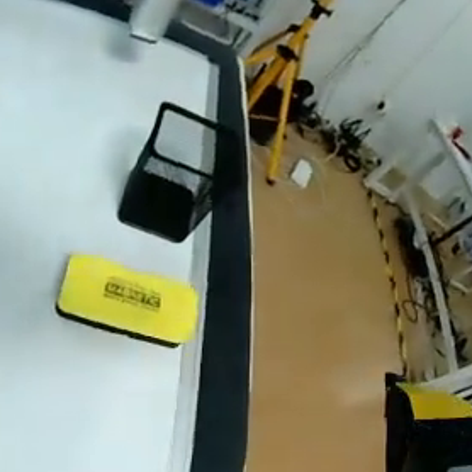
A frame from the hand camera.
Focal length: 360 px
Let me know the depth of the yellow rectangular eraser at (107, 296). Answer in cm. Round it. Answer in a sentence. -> Measured from the camera, the yellow rectangular eraser at (107, 296) is 26 centimeters away.
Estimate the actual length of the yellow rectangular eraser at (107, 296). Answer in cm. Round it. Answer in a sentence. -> Along its longest axis, the yellow rectangular eraser at (107, 296) measures 11 centimeters.
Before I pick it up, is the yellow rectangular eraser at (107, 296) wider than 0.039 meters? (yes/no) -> yes
